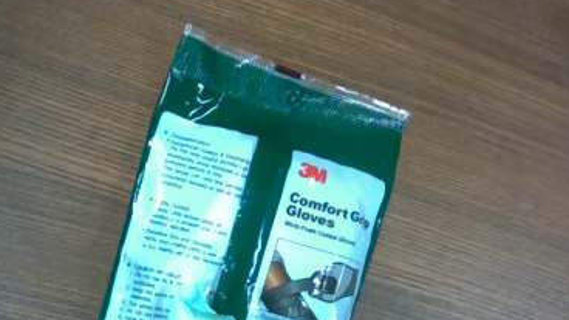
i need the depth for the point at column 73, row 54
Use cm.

Somewhere near 25.0 centimetres.

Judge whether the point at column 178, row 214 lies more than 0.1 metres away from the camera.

Yes.

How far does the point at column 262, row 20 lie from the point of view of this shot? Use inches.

I'd estimate 11.3 inches.

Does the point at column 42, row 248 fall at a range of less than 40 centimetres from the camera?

Yes.

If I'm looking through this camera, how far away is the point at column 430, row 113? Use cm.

The camera is 31.4 centimetres from the point at column 430, row 113.

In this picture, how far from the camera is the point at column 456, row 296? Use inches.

I'd say 12.0 inches.

